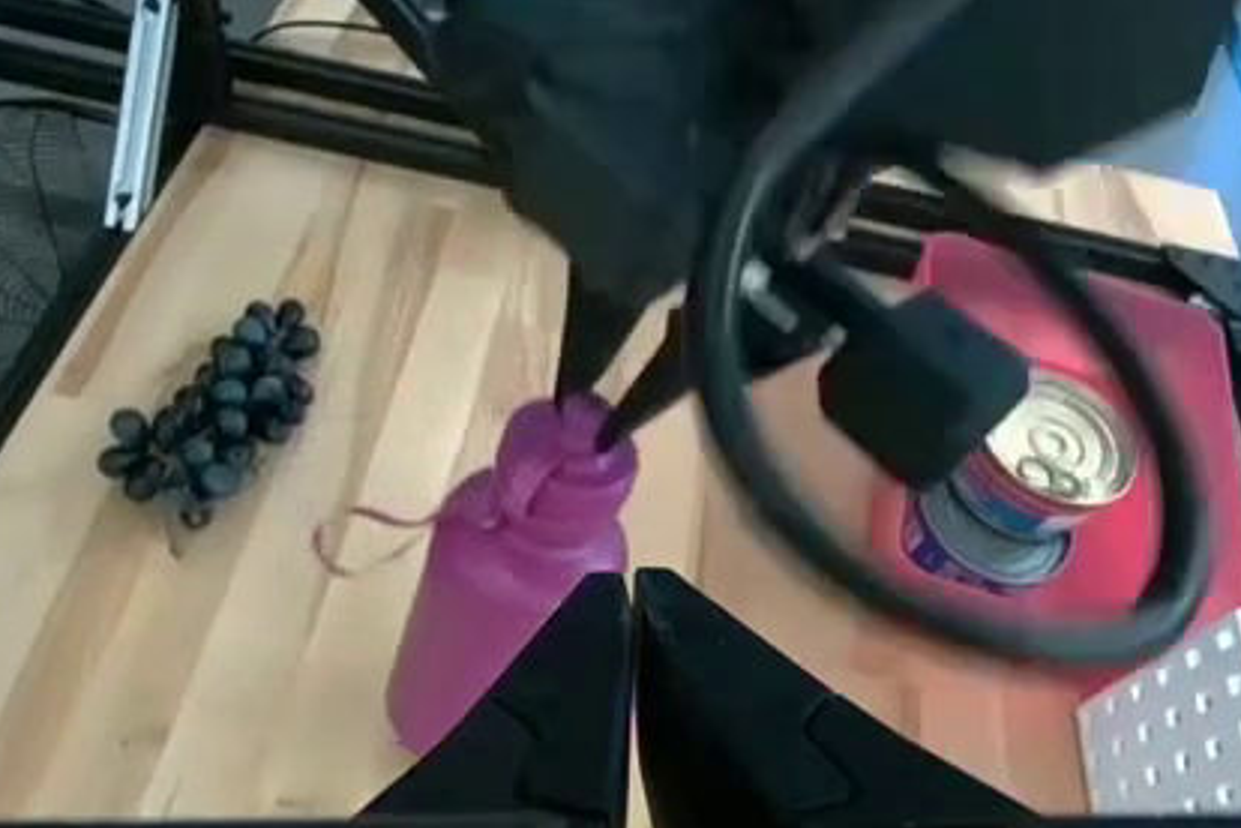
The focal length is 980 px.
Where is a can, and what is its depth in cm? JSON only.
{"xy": [1050, 469], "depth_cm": 49.3}
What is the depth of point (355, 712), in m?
0.455
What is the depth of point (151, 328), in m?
0.562
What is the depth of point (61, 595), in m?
0.466
